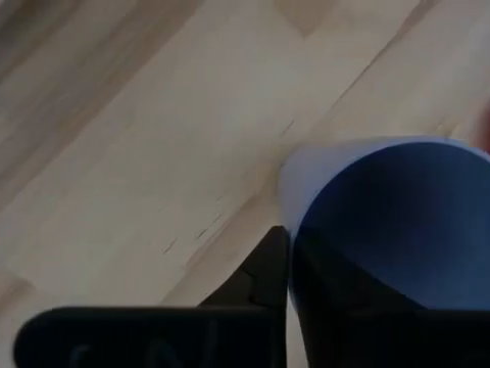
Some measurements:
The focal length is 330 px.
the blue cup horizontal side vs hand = Right
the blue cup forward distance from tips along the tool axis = 4.0 cm
